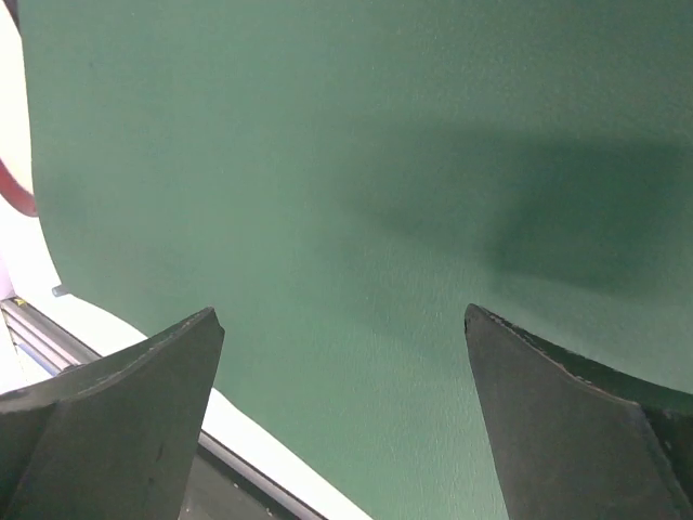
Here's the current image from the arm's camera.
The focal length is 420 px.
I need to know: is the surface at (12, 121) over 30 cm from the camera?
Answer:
yep
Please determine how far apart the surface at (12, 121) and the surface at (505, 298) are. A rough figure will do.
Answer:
44 cm
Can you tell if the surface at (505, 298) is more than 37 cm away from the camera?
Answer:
nope
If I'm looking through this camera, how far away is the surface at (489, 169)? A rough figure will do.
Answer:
15 cm
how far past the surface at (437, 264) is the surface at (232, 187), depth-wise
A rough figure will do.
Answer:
6 cm
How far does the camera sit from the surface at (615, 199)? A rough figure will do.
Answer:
13 cm
